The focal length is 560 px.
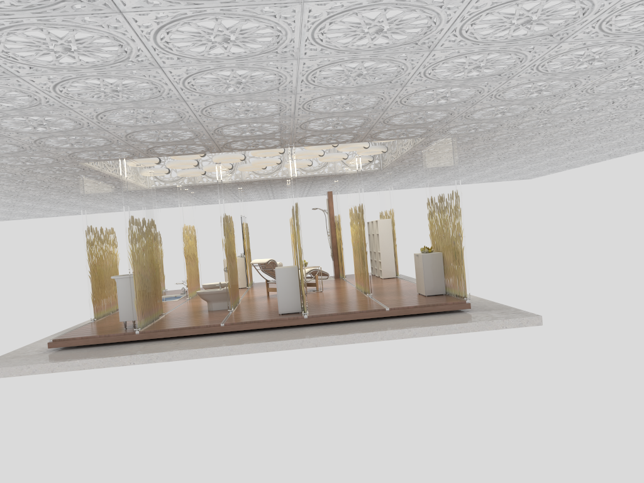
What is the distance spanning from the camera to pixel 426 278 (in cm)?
953

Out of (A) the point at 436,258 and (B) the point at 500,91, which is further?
(A) the point at 436,258

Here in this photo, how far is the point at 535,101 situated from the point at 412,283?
17.0 ft

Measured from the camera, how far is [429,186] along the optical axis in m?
10.0

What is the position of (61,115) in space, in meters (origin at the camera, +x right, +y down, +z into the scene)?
(-2.97, -1.43, 6.34)

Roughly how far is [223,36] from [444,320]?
5154mm

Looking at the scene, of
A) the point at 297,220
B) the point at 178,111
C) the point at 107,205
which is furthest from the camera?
the point at 107,205

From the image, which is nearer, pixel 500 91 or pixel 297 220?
pixel 500 91

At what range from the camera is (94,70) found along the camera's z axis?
4.91 meters

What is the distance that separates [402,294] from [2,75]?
7191 mm

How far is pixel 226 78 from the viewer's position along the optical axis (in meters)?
5.52

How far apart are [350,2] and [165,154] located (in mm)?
6270

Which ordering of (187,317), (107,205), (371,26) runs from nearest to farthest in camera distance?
(371,26), (187,317), (107,205)

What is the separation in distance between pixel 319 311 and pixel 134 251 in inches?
116

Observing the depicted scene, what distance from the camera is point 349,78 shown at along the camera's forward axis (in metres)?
5.85

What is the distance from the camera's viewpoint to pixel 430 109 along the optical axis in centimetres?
771

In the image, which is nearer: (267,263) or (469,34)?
(469,34)

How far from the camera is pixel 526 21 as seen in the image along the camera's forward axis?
15.0 feet

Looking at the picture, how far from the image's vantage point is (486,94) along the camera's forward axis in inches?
279

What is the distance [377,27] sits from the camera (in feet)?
14.6

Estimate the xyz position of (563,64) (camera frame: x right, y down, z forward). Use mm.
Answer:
(2590, -1901, 5990)

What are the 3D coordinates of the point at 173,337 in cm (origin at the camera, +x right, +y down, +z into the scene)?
(-225, 146, 847)

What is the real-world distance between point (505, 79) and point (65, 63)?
15.1ft
